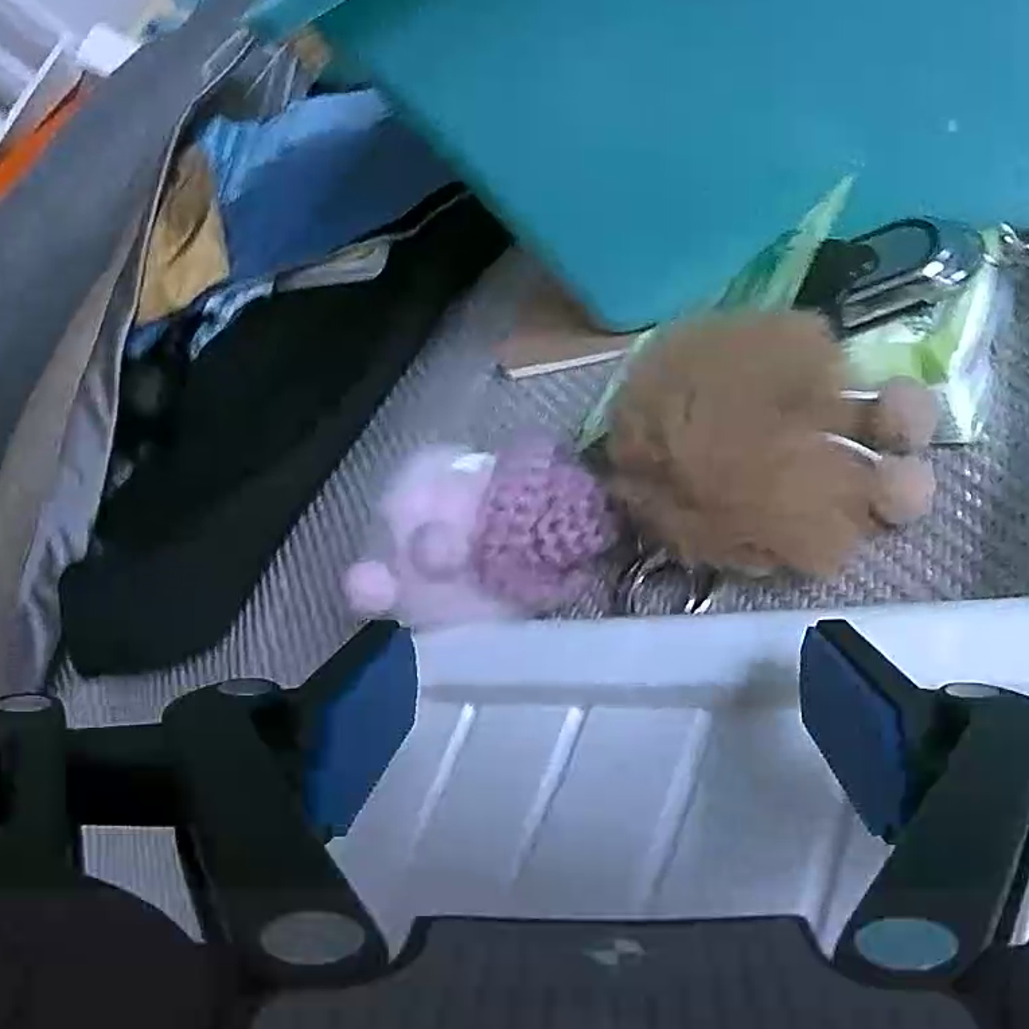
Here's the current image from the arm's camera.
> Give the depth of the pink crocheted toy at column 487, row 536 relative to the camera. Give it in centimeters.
~22.3 centimeters.
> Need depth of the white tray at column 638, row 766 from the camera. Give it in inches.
~7.4 inches.
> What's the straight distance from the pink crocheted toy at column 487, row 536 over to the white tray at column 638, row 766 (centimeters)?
~6.4 centimeters.
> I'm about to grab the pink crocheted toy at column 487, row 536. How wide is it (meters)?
~0.053 meters.
